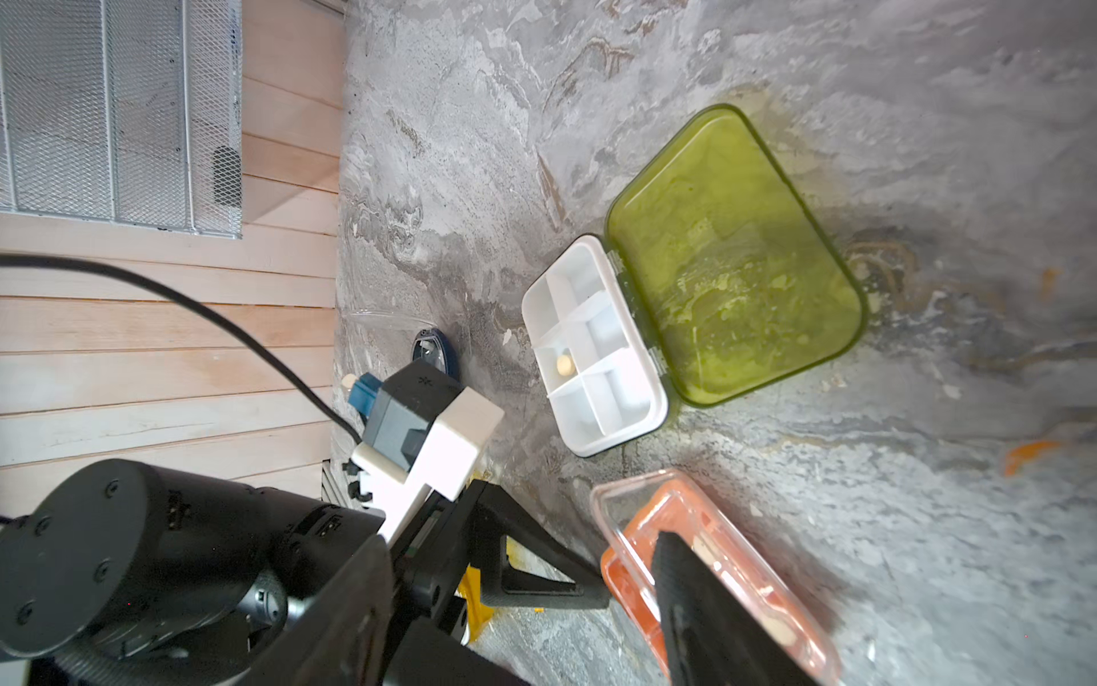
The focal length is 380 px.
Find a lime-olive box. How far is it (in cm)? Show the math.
Location: (598, 355)
Edge pixels: (529, 332), (812, 215)
Size in the image = √((812 − 529)² + (332 − 215)²) = 306 px
Physical size ≈ 13.7 cm
Distance = focal length × physical size ÷ size in the image = 380 × 13.7 ÷ 306 = 17.0 cm
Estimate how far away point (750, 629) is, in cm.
6.4
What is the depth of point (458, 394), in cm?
15.7
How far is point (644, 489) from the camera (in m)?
0.18
